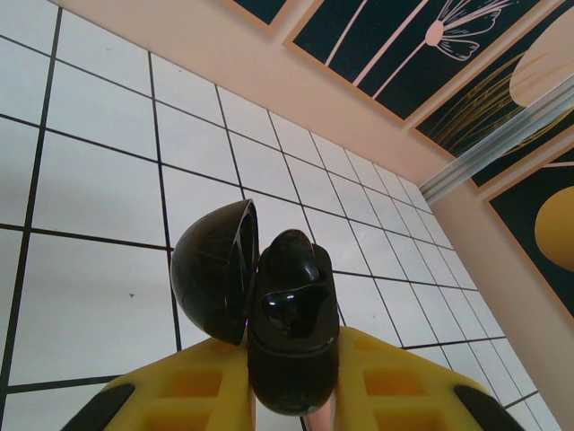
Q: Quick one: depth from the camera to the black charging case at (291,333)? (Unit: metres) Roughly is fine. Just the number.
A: 0.08
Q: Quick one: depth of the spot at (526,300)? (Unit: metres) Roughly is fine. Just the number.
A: 0.74
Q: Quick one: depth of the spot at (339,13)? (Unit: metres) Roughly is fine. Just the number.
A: 0.49
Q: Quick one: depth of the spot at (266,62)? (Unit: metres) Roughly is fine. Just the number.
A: 0.52
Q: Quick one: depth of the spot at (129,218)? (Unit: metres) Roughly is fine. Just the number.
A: 0.29
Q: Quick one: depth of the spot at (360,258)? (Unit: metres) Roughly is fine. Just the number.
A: 0.50
